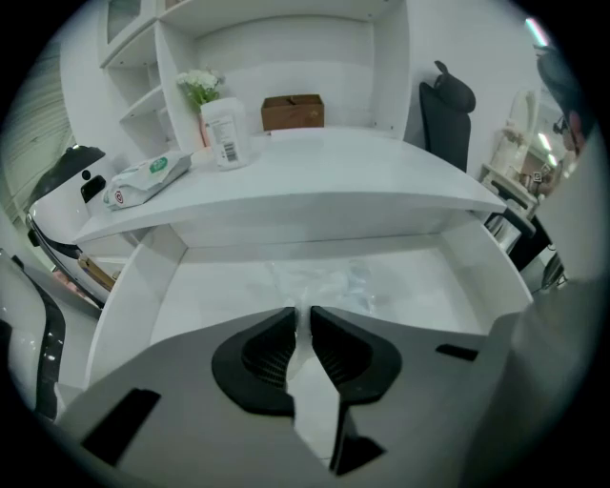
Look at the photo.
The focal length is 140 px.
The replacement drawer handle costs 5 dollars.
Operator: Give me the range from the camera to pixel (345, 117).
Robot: 476 millimeters
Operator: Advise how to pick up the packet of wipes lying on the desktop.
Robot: Grip it gently without squeezing hard
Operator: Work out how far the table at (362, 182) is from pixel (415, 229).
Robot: 177 millimeters
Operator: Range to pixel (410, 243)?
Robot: 219 millimeters
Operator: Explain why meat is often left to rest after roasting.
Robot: Resting lets the juices settle back through the meat so it stays moist when sliced.
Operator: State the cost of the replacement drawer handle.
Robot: 5 dollars
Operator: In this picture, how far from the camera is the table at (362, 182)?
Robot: 121 millimeters
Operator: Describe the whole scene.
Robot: A gripper reaches toward an open white drawer below a curved white desktop. White flowers, a white bottle, a soft packet and a brown box sit on the desktop, with white shelving behind. A black chair stands to the right, and white and black robot-like equipment is on the left.
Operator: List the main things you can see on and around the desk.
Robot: Flowers, white bottle, wipes packet, brown box, black chair, drawer
